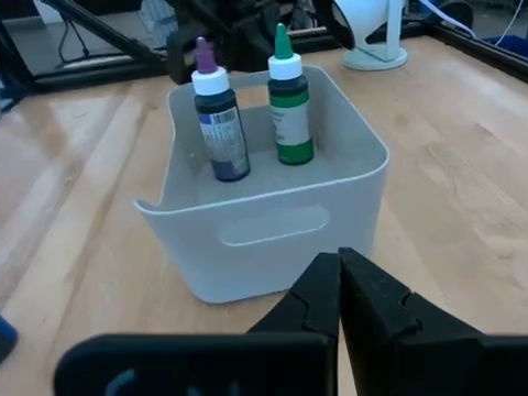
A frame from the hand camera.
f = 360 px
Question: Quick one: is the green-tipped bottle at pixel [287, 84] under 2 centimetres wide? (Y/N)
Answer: N.

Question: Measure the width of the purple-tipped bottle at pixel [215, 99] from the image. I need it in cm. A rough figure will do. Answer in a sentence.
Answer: The purple-tipped bottle at pixel [215, 99] measures 3 centimetres across.

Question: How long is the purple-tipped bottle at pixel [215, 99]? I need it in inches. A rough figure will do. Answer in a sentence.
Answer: Based on the photo, the length of the purple-tipped bottle at pixel [215, 99] is estimated at 5 inches.

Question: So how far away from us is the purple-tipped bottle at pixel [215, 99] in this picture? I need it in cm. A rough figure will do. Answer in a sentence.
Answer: The distance from the camera to the purple-tipped bottle at pixel [215, 99] is 28 centimetres.

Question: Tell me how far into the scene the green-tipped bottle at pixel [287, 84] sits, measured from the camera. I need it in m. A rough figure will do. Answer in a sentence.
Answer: The camera is separated from the green-tipped bottle at pixel [287, 84] by 0.29 metres.

